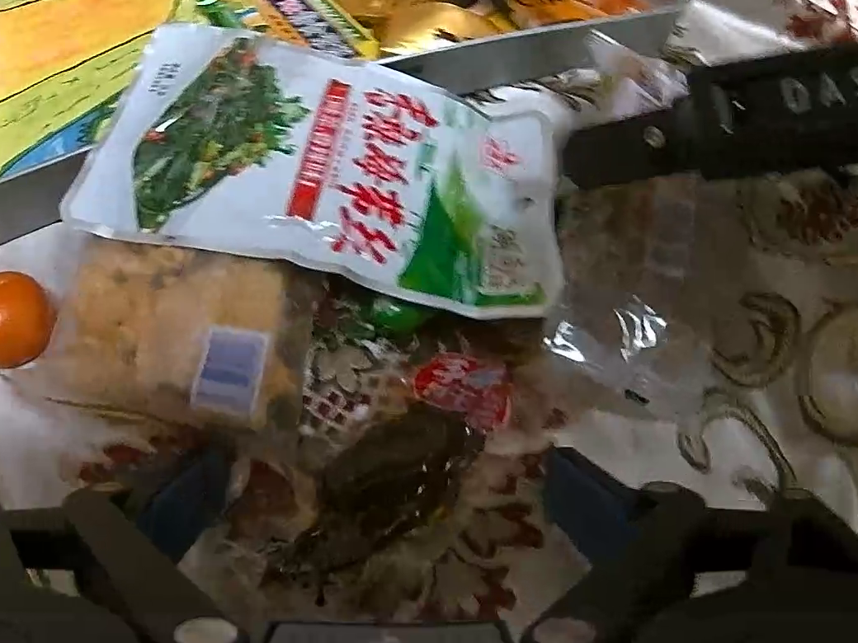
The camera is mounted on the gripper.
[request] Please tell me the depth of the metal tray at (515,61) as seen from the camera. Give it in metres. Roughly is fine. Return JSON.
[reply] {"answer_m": 0.24}
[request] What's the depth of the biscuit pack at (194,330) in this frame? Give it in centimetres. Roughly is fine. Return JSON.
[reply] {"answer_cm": 15}
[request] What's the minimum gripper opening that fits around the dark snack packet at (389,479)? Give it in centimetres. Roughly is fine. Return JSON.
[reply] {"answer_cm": 3}
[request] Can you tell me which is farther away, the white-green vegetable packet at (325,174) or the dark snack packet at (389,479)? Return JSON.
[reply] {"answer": "white-green vegetable packet"}
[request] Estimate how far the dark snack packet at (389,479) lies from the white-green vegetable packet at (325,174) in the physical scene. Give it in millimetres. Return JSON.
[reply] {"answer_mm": 90}
